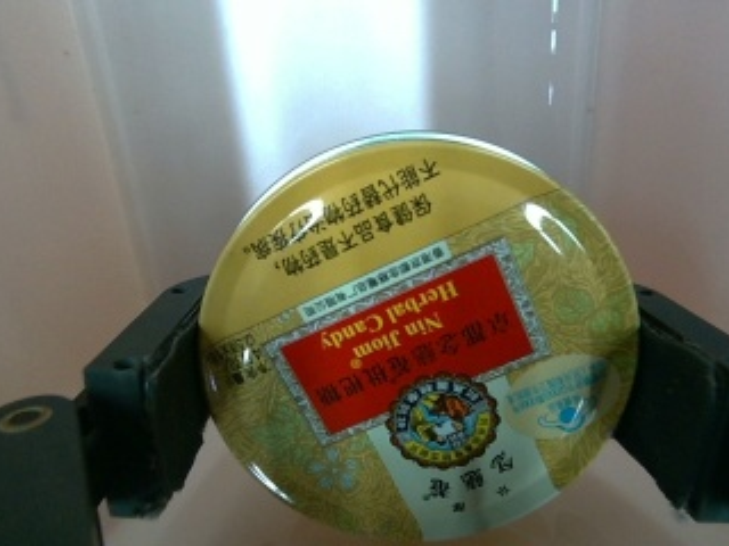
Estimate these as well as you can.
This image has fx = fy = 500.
depth of the tin near <420, 335>
Use cm. Use a full sentence.
The camera depth at the tin near <420, 335> is 6.8 centimeters.
Say which is nearer to the lens: the point at <231, 519> or the point at <611, 456>. Use a full sentence.
Between the point at <611, 456> and the point at <231, 519>, the nearer to the camera turns out to be the point at <231, 519>.
Tell me how far into the scene the point at <39, 321> sits, measured from the camera. Use cm. Use a full sentence.
The point at <39, 321> lies at roughly 16.2 centimeters from the camera.
Depth comparison between the point at <92, 326> and the point at <306, 353>: which is farther? Use a full sentence.
Of the point at <92, 326> and the point at <306, 353>, the more distant from the viewpoint is the point at <92, 326>.
